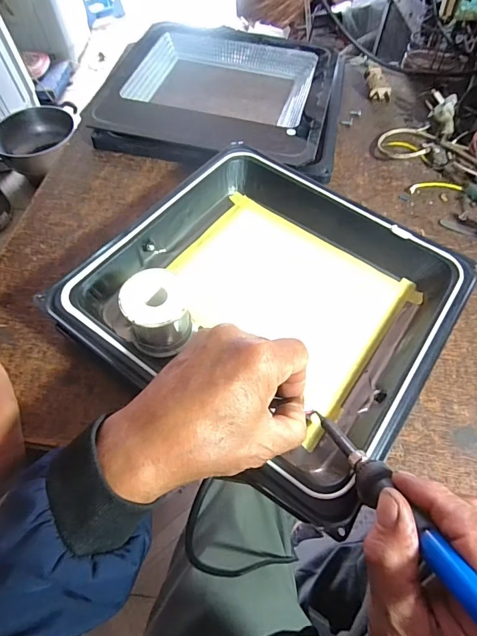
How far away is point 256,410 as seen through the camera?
21.7cm

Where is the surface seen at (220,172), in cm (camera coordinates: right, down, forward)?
(-1.9, -14.9, 39.0)

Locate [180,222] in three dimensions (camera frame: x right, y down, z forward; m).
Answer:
(-0.057, -0.093, 0.371)

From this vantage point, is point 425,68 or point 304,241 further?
point 425,68

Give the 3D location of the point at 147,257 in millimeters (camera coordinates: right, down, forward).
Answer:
(-84, -55, 353)

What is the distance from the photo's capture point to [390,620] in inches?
6.81

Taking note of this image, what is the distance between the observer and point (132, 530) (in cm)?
22.9

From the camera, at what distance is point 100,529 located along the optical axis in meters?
0.195

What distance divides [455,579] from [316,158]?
1.275 ft

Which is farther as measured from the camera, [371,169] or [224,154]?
[371,169]

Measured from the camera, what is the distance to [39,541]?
0.620 feet

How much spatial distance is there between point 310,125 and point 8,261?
1.156 ft

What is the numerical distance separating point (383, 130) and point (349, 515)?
1.483 feet

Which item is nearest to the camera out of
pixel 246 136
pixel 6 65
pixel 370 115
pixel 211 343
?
pixel 211 343

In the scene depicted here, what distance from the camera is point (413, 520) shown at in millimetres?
180

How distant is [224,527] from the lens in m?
0.521

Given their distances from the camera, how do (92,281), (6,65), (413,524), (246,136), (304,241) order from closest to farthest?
(413,524) → (92,281) → (304,241) → (246,136) → (6,65)

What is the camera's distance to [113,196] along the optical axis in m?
0.409

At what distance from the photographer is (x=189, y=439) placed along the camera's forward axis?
0.670 ft

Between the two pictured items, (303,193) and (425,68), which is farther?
(425,68)

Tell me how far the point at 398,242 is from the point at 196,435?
0.264 metres

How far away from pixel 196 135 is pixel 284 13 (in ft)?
5.738

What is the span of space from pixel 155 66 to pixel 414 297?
448mm
